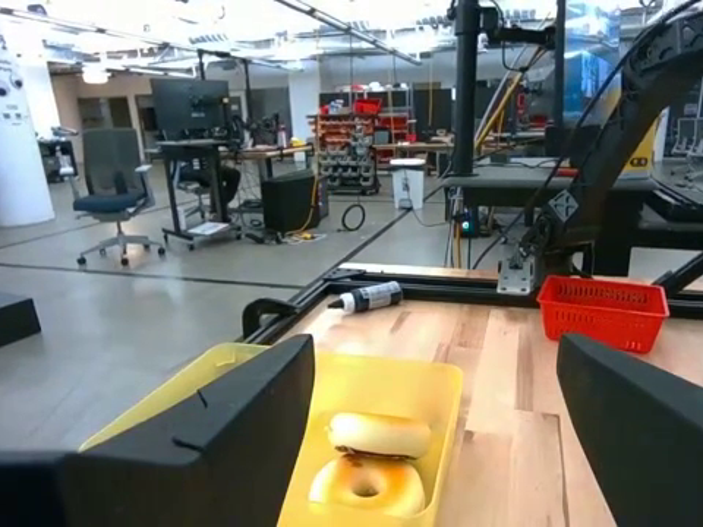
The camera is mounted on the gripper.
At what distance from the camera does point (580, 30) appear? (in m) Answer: 1.24 meters
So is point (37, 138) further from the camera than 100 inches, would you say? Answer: yes
